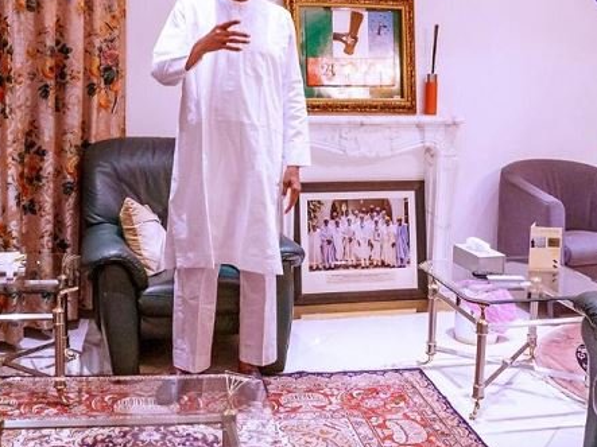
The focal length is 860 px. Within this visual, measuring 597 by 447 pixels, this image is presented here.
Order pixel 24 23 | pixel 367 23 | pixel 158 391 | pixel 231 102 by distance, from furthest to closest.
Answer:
pixel 367 23 → pixel 24 23 → pixel 231 102 → pixel 158 391

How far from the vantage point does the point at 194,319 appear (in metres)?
3.10

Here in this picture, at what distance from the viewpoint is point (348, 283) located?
4.55m

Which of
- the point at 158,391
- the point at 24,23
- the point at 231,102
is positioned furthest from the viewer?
the point at 24,23

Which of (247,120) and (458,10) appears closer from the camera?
(247,120)

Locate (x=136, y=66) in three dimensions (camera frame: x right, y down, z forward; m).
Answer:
(-0.81, -0.79, 4.27)

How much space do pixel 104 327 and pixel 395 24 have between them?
7.54 feet

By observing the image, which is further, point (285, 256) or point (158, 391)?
point (285, 256)

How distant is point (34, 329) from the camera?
13.0 feet

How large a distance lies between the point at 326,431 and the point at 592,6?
3111 millimetres

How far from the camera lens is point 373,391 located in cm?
337

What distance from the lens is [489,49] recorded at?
187 inches

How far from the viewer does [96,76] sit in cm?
402

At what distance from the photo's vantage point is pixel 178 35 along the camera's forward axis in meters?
2.99

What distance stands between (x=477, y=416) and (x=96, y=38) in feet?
7.84

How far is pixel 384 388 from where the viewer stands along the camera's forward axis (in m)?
3.41

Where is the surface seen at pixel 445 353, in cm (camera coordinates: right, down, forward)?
(64, 57, 385)

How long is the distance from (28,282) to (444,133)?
238 centimetres

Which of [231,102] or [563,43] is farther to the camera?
[563,43]

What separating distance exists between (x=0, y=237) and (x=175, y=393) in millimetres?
1820

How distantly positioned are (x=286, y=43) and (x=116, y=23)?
4.13 ft

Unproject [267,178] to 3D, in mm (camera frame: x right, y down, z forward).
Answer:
(-110, -160, 3047)

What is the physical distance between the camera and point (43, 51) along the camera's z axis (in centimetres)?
386
